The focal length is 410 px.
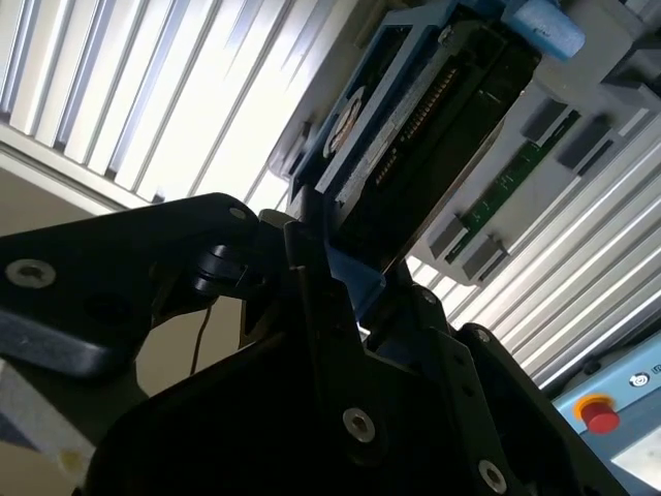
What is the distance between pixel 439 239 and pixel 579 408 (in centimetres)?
23.4

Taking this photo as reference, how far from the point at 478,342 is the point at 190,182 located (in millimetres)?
270

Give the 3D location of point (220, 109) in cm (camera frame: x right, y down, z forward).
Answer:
(-7.9, -10.0, 29.5)

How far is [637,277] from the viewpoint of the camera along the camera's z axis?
36.4 cm

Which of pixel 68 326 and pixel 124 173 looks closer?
pixel 68 326

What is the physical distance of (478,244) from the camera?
1.101 ft

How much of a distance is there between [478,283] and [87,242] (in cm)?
30.6

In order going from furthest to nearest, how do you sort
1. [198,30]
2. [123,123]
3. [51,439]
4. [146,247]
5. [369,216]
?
[123,123]
[198,30]
[369,216]
[146,247]
[51,439]

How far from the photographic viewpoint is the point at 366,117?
0.15 m

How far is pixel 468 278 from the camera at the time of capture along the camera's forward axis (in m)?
0.35

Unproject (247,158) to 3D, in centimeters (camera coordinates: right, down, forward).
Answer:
(-6.3, -6.8, 31.3)

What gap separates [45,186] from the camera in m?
0.32

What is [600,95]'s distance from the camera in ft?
0.93

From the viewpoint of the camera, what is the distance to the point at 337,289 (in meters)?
0.10

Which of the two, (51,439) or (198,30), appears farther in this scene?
(198,30)

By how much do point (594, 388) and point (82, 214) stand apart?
0.49m

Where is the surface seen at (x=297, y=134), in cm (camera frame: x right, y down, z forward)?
(-2.4, -8.3, 30.2)

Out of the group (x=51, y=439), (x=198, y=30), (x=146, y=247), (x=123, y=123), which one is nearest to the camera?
(x=51, y=439)

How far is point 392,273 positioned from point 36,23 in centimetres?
30.0

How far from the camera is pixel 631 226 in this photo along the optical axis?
34.0 cm

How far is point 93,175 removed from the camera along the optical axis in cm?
32.0

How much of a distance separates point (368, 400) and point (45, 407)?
49 mm

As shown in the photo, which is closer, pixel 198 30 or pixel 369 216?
pixel 369 216
